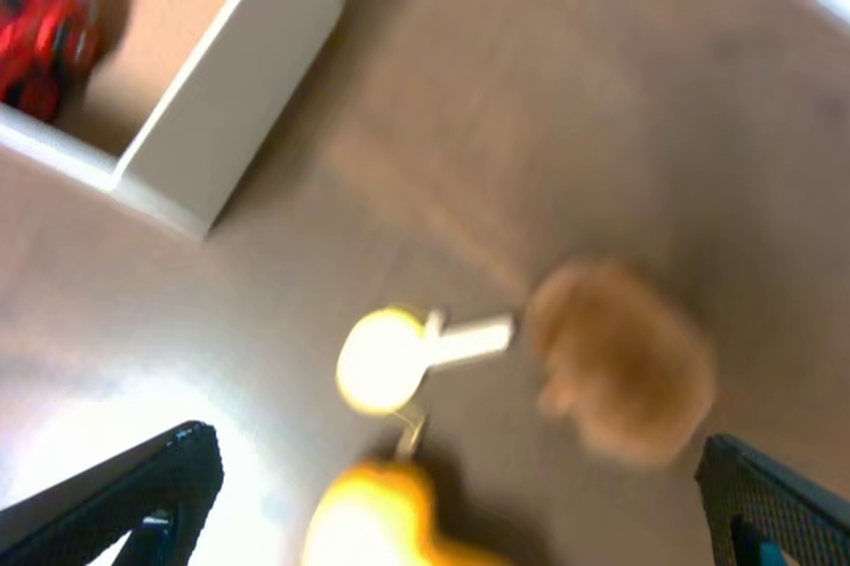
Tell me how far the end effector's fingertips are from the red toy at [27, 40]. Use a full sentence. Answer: From the fingertips, the distance to the red toy at [27, 40] comes to 14.0 inches.
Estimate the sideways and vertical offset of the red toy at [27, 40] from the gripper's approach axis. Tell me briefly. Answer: The gripper should go 9.7 inches left and 3.0 inches up.
